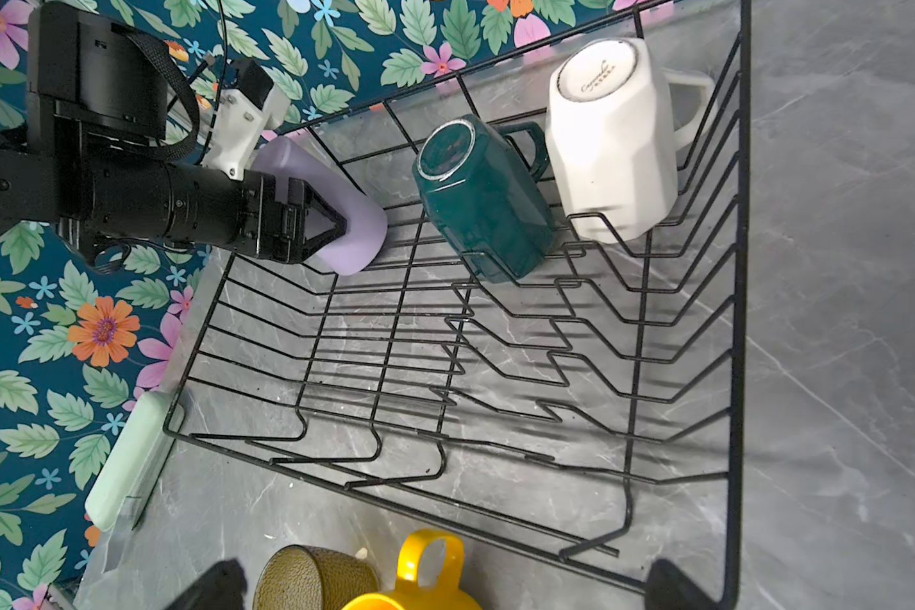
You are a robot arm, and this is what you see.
For an observer way out past the lilac tumbler and the teal mug at pixel (481, 196), facing the camera, which would be the foreground object, the teal mug at pixel (481, 196) or the lilac tumbler?
the lilac tumbler

In the horizontal range covered by the white faceted mug at pixel (607, 137) and the lilac tumbler, is the lilac tumbler at the right or left end?
left

Suppose a depth sensor read the lilac tumbler as exactly as far away as the white faceted mug at pixel (607, 137), and the reading for the white faceted mug at pixel (607, 137) was accurate. Was the reading for the lilac tumbler too low or too high?
too low

If the wrist rolled 180 degrees so the camera is upside down, would the lilac tumbler show up to the left or right of the white faceted mug at pixel (607, 137)?
right

